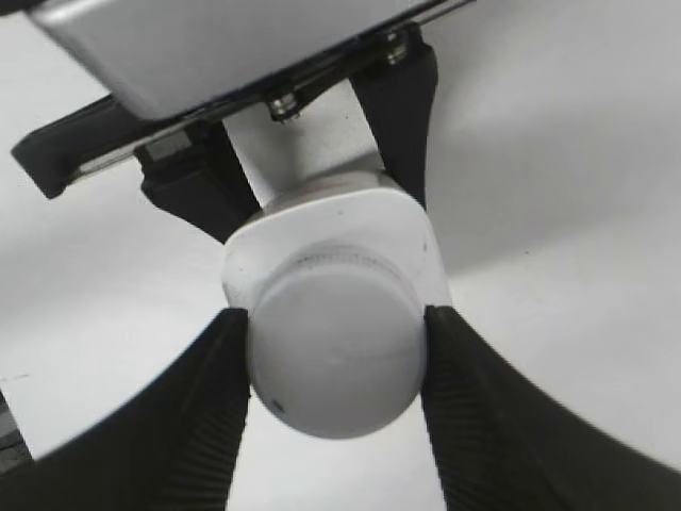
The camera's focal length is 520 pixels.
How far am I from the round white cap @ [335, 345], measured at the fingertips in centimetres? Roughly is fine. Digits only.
2
